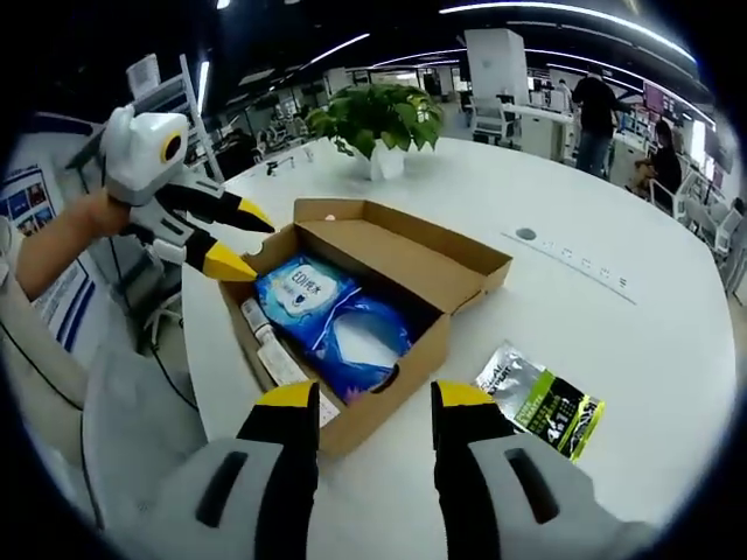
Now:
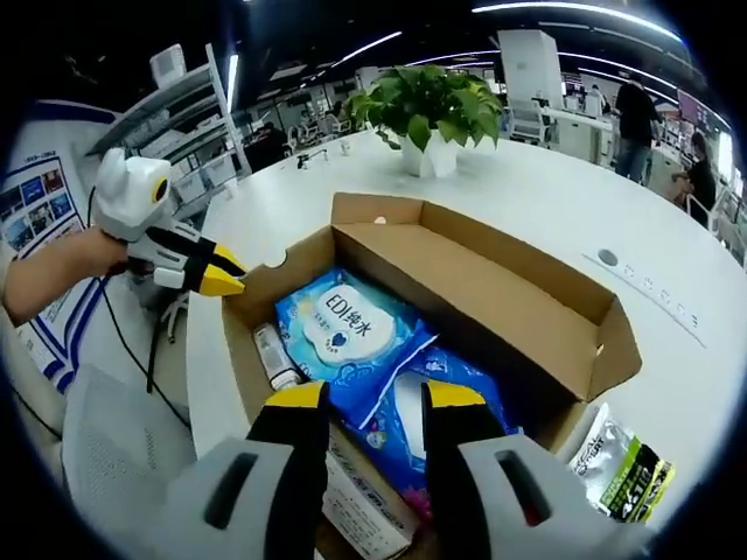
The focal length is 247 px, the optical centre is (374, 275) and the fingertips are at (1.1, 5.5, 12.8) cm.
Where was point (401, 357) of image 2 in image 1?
[337, 301]
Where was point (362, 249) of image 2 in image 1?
[316, 239]
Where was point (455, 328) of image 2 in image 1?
[376, 284]
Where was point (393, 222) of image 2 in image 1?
[340, 218]
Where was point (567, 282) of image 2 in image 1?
[469, 251]
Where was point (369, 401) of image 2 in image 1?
[318, 332]
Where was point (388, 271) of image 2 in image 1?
[333, 252]
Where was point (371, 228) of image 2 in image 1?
[323, 223]
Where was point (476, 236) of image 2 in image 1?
[402, 224]
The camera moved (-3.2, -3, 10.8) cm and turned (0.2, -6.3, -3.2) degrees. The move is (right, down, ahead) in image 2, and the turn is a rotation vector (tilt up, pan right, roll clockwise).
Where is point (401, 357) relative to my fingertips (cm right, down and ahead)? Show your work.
In image 1: (337, 301)
Lens distortion: small
Corrected for the turn = (337, 301) rotated by (-0.2, 6.3, 3.2) degrees = (363, 300)
Parallax in y = 300 - 357 = -57 px
Pixels from centre = 300 - 275 = 25 px
Depth = (focal length * move down - pixels from centre * move ahead) / parallax = (247 * (-3) - 25 * 10.8) / (-57) = (-741 - 270) / (-57) = -1011 / (-57) = 17.7 cm
Right of the camera: about 2.0 cm
Down from the camera: about 6.2 cm
Offset = (right, down, depth) - fingertips = (2.0, 6.2, 17.7) - (1.1, 5.5, 12.8) = (0.9, 0.7, 4.9) cm
Between the fingers? no
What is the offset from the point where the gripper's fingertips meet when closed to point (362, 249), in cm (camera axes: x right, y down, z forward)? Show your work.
In image 1: (316, 239)
Lens distortion: too large to triangulate
Depth: about 23.9 cm
Right of the camera = (x - centre x) * depth / focal length = (362 - 374) * 23.9 / 247 = -1.2 cm
Down from the camera = (y - centre y) * depth / focal length = (249 - 275) * 23.9 / 247 = -2.5 cm
Offset = (right, down, depth) - fingertips = (-1.2, -2.5, 23.9) - (1.1, 5.5, 12.8) = (-2.3, -8.0, 11.1) cm
Between the fingers? no
